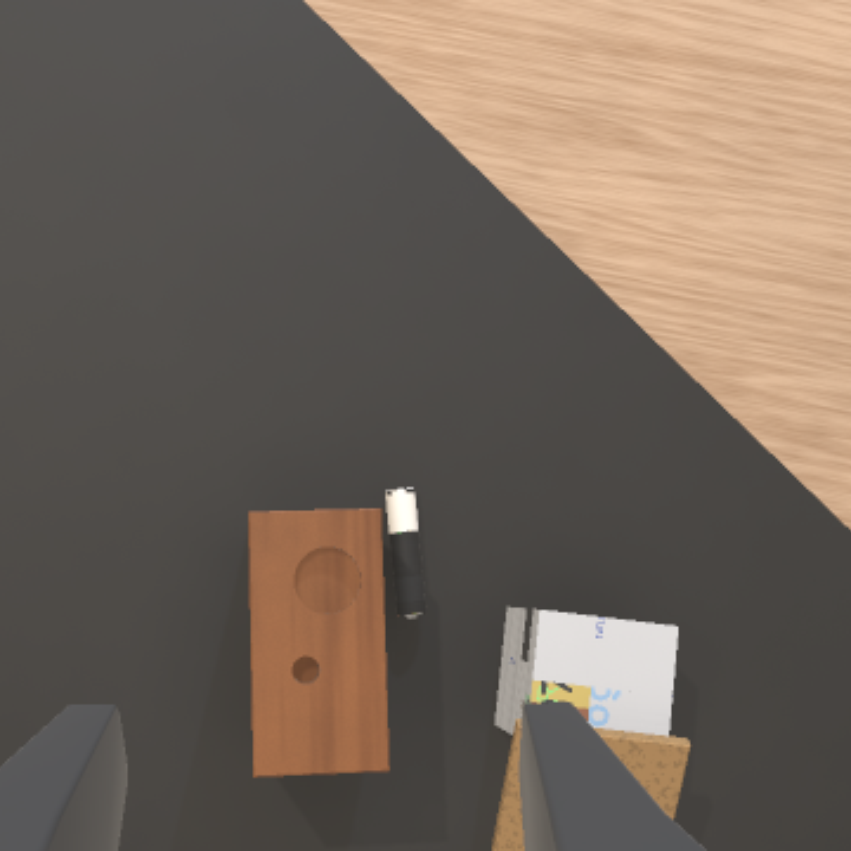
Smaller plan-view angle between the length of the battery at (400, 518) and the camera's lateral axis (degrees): 84°
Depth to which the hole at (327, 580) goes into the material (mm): 4mm
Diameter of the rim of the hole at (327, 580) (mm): 20mm
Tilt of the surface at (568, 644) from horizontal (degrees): 0°
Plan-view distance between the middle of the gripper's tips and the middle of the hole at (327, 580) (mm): 24mm
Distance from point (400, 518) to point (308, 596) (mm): 73mm
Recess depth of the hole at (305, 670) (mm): 8mm
